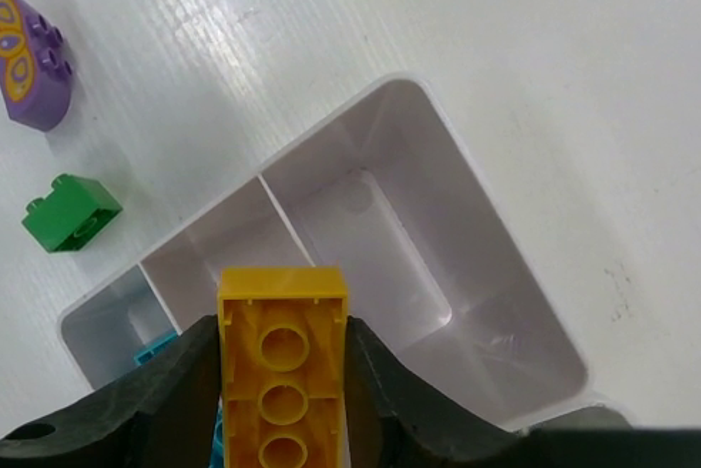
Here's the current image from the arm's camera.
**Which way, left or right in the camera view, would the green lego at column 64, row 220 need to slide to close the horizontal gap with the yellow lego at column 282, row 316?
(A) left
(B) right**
B

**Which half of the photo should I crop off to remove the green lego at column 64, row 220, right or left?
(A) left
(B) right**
A

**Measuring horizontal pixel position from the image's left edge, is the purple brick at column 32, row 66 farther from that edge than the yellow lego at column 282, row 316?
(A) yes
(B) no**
B

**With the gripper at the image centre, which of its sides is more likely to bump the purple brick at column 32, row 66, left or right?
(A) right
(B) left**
B

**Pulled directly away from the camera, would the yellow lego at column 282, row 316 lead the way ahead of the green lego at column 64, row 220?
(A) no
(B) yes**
A

